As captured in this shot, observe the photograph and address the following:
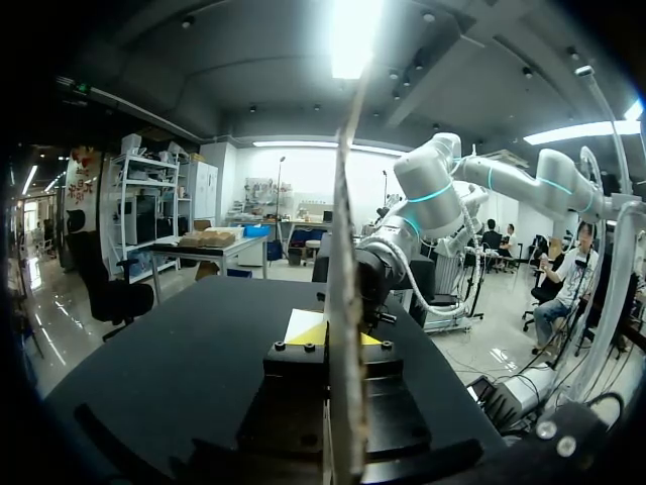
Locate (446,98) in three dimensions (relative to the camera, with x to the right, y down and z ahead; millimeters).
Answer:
(2060, -2727, 2686)

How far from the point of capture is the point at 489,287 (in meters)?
2.874

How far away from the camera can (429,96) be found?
2797 millimetres

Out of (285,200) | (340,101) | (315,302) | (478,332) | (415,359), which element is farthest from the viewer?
(285,200)

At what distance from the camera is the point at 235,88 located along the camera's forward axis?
282.9cm

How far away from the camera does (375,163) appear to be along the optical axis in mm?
4730

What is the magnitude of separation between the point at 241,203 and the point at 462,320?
4.747m

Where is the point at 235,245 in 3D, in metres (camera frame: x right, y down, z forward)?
(-0.715, -0.035, 1.461)

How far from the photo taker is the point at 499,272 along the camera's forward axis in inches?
148.67

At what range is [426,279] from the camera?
1241mm

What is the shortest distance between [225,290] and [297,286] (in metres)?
0.245

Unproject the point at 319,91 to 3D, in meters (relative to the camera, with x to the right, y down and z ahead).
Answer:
(-0.242, -2.985, 3.190)

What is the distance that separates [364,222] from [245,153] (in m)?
3.361

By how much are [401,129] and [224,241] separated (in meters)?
4.457

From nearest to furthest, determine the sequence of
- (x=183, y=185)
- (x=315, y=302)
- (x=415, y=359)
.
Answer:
(x=415, y=359), (x=315, y=302), (x=183, y=185)

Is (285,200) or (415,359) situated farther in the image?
(285,200)

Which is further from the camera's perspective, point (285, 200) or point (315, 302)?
point (285, 200)

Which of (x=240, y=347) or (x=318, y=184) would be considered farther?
(x=318, y=184)

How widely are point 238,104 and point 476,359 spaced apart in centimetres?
561.8

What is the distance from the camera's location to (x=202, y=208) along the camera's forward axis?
3.437 metres

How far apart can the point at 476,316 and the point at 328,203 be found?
376.8cm

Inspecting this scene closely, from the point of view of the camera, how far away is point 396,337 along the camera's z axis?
426 mm

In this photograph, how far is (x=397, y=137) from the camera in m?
4.120
